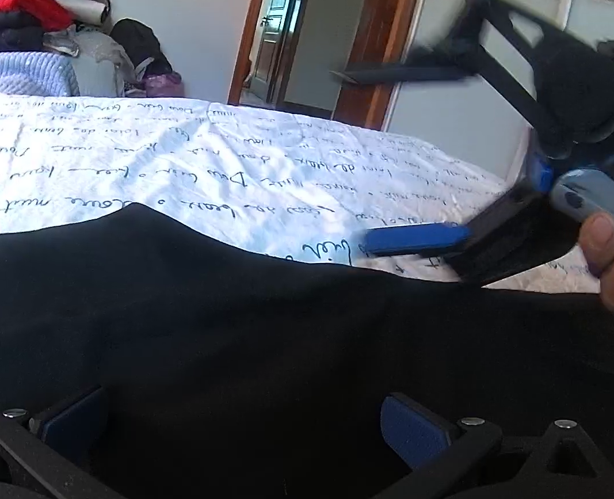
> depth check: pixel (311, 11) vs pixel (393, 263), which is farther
pixel (311, 11)
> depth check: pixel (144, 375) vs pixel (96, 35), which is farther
pixel (96, 35)
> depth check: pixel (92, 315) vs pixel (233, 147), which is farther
pixel (233, 147)
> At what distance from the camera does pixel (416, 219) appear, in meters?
roughly 0.398 m
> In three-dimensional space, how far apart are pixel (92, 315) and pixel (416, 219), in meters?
roughly 0.311 m
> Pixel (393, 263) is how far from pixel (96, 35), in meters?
roughly 2.183 m
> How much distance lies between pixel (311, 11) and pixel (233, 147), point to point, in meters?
roughly 4.026 m
